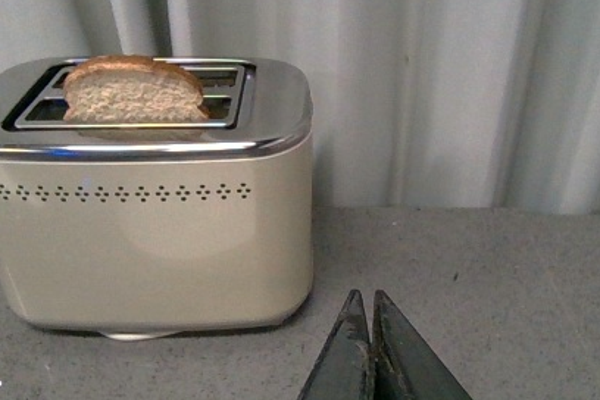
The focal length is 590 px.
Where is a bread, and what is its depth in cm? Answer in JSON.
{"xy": [112, 87], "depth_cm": 38.4}
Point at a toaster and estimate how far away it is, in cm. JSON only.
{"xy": [124, 230], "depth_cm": 40.2}
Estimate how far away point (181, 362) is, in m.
0.451
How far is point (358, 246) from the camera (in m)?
0.573
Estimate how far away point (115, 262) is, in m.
0.418
